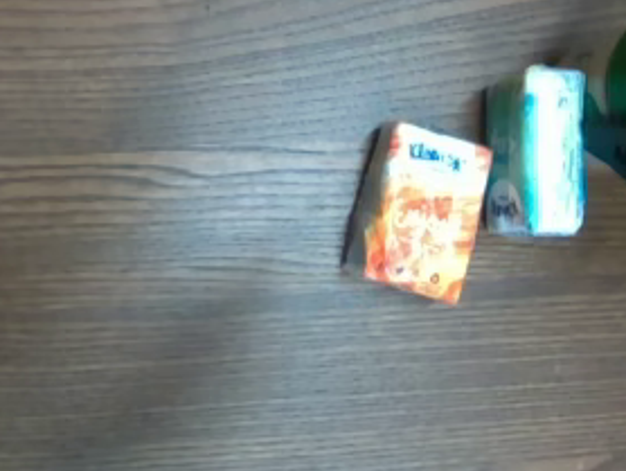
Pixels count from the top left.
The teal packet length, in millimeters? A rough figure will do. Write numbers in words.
seventy-five millimetres
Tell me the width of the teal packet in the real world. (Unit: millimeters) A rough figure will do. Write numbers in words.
forty-one millimetres
